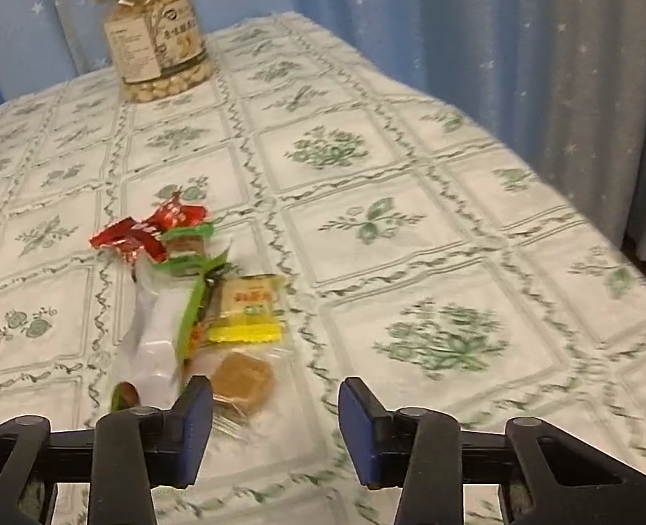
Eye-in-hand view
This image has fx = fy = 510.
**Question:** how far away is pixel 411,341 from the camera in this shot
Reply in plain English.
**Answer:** Close to 215 mm.

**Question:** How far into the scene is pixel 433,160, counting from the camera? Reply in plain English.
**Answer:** Its depth is about 320 mm.

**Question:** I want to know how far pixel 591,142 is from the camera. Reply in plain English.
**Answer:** 1086 mm.

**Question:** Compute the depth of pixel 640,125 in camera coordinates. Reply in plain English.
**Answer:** Somewhere near 1005 mm.

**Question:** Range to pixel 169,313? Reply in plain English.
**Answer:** That's 217 mm.

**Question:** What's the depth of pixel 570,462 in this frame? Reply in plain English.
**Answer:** Maybe 76 mm.

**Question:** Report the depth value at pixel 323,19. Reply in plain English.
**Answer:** That's 788 mm.

